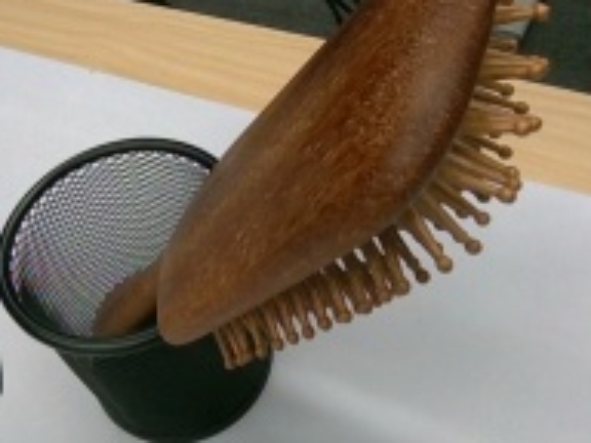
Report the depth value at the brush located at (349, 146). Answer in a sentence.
The range from the camera to the brush located at (349, 146) is 117 millimeters.
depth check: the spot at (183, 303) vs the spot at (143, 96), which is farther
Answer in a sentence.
Of the two, the spot at (183, 303) and the spot at (143, 96), the farther is the spot at (143, 96).
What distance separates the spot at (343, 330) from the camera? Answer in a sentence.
The camera sees the spot at (343, 330) at a depth of 308 millimeters.
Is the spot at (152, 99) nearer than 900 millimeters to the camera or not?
Yes.
